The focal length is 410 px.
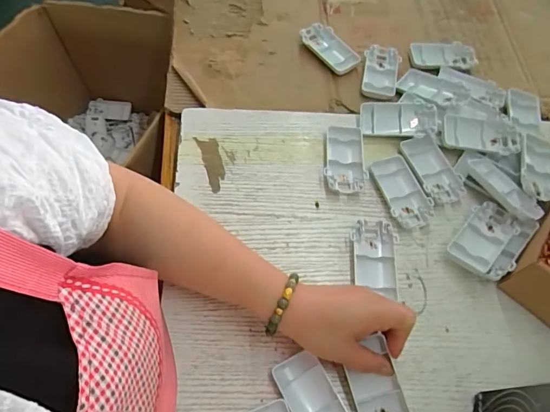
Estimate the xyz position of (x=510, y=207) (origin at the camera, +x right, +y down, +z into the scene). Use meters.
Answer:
(0.255, 0.002, 0.445)

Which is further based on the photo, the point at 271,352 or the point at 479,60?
the point at 479,60

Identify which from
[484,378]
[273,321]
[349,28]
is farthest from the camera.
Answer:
[349,28]

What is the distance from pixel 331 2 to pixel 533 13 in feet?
1.108

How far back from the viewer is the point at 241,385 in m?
0.386

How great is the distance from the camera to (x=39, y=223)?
233 mm

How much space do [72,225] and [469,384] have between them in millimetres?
380

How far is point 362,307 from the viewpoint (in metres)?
0.357

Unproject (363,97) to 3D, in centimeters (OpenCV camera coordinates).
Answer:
(12.0, -14.8, 55.6)

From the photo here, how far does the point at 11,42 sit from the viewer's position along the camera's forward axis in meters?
0.801

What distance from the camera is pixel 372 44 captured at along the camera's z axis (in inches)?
23.92

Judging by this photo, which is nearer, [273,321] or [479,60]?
[273,321]

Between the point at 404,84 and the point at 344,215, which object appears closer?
the point at 344,215

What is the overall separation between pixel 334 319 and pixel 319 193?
0.172m

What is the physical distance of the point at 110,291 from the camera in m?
0.266

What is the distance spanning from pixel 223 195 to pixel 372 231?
0.576ft

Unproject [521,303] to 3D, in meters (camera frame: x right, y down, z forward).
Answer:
(0.255, 0.101, 0.426)

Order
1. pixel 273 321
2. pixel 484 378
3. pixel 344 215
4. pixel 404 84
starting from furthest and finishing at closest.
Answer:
pixel 404 84 → pixel 344 215 → pixel 484 378 → pixel 273 321

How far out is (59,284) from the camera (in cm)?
23.1

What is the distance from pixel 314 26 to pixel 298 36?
0.026 metres

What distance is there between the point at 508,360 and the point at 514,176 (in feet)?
0.689

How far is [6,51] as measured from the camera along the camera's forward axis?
810mm

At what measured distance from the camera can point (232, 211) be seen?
0.470 meters
